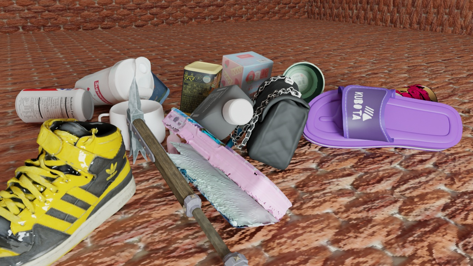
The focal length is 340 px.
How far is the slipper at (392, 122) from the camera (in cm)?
56.9
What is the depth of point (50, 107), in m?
0.67
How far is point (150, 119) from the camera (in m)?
0.57
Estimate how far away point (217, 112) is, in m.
0.52
